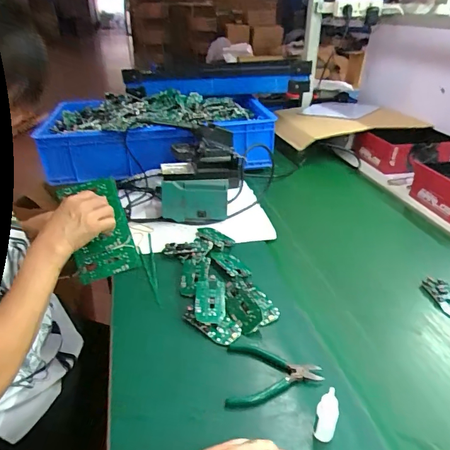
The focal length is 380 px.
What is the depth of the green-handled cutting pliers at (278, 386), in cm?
48.9
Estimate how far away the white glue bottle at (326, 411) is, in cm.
41.0
